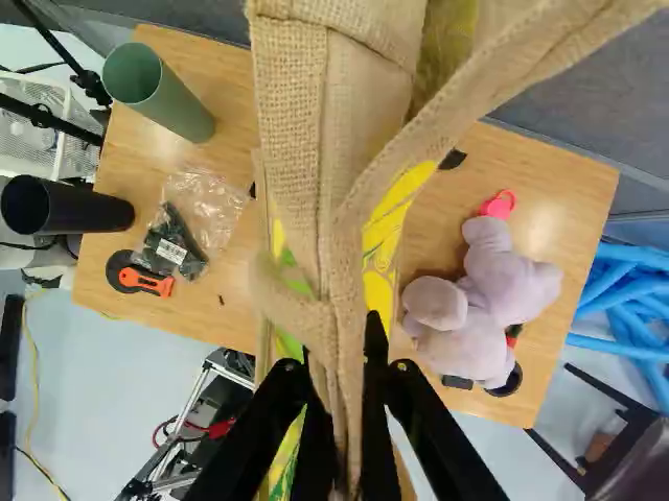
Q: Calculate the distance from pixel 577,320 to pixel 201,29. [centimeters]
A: 184.0
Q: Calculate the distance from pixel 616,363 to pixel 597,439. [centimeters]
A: 43.0
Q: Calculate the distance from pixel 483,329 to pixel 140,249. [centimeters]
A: 65.3
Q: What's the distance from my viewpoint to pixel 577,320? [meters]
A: 1.246
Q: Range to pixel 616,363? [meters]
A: 1.280
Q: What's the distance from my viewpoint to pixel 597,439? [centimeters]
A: 128.9
